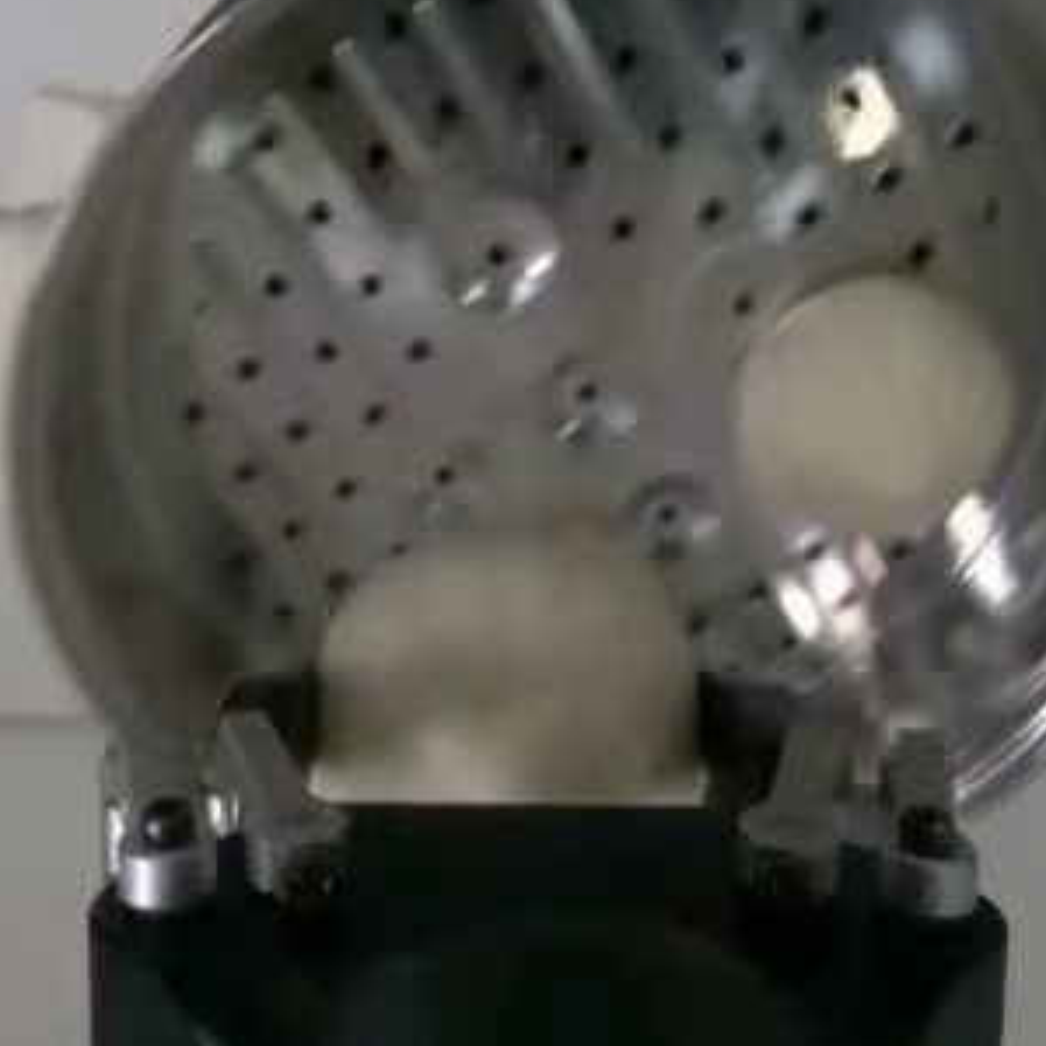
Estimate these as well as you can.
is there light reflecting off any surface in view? yes, bright glints on metal
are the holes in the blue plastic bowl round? the bowl is shiny metal, not blue plastic
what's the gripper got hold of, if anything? looks like a pale, rounded bun-like item
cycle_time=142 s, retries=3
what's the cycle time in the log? 142 s
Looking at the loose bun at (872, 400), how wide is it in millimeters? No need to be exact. 76
